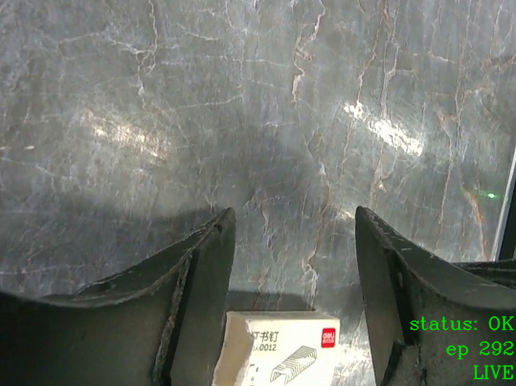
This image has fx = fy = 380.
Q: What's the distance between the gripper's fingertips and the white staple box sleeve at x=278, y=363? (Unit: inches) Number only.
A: 2.4
